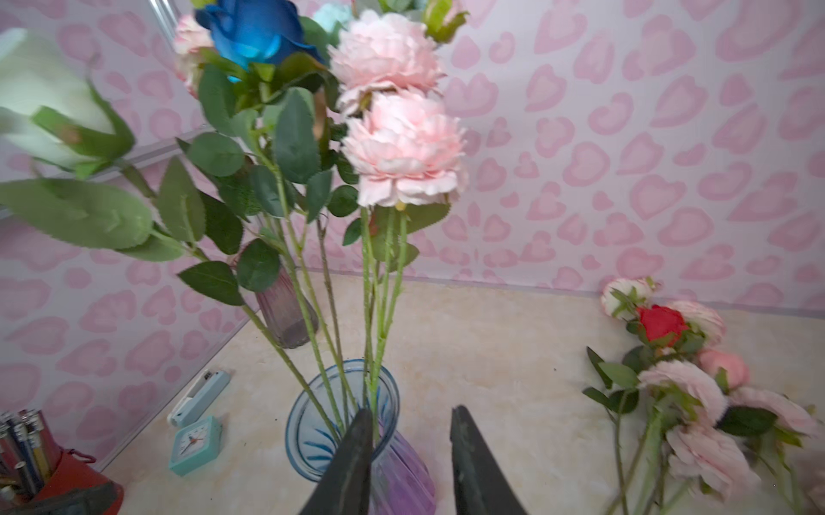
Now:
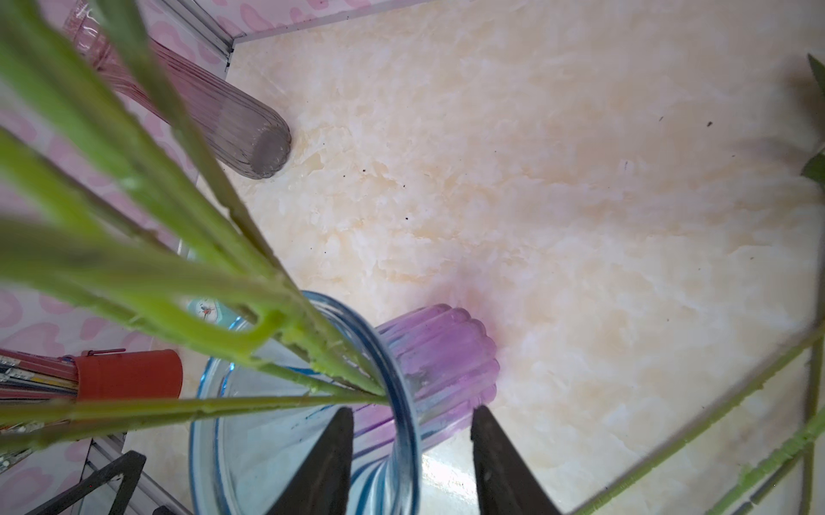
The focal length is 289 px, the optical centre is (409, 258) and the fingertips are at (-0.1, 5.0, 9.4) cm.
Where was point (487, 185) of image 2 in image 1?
[440, 380]
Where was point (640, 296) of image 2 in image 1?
[528, 465]
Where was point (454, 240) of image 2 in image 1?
[416, 412]
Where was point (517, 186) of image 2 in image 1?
[458, 384]
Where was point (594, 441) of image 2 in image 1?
out of view
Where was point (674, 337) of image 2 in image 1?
[550, 496]
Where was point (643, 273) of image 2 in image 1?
[529, 450]
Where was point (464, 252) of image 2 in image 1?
[420, 422]
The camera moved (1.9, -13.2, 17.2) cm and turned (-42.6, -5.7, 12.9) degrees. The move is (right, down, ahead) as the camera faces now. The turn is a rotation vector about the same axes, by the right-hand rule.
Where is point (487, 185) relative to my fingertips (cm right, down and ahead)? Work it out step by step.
Match in image 1: (440, 380)
Lens distortion: small, but non-square pixels can throw off triangulation
Depth: about 31.4 cm
Right of the camera: about 8.4 cm
Down from the camera: about -7.5 cm
From the fingertips = (right, down, depth) - fingertips = (8.4, -7.5, 31.4) - (-0.1, 5.0, 9.4) = (8.5, -12.5, 22.0) cm
Would closing now pinch that exact spot? no
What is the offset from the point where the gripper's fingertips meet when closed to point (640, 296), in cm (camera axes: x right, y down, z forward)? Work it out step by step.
Match in image 1: (528, 465)
Lens distortion: small, but non-square pixels can throw off triangulation
Depth: about 24.7 cm
Right of the camera: about 19.7 cm
Down from the camera: about 3.0 cm
From the fingertips = (right, down, depth) - fingertips = (19.7, 3.0, 24.7) - (-0.1, 5.0, 9.4) = (19.8, -2.0, 15.3) cm
Would closing now pinch that exact spot? no
